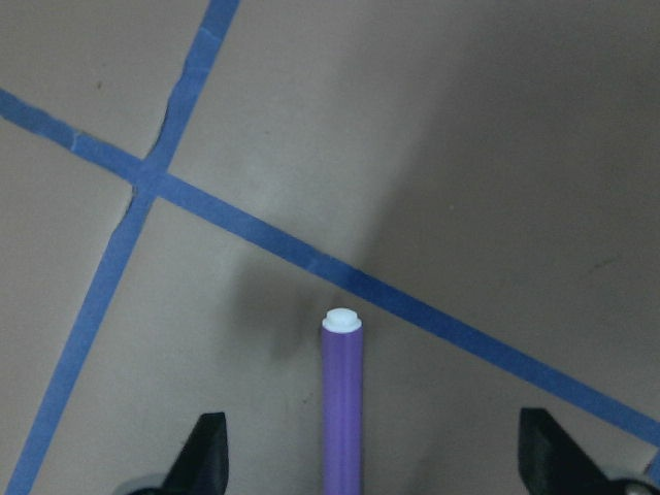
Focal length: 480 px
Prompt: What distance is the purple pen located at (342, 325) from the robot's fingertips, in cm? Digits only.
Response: 3.8

